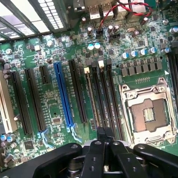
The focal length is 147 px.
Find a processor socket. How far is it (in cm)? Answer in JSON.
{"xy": [148, 111], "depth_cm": 21.6}
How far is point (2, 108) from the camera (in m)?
0.193
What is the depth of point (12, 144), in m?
0.209
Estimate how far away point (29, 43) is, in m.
0.205
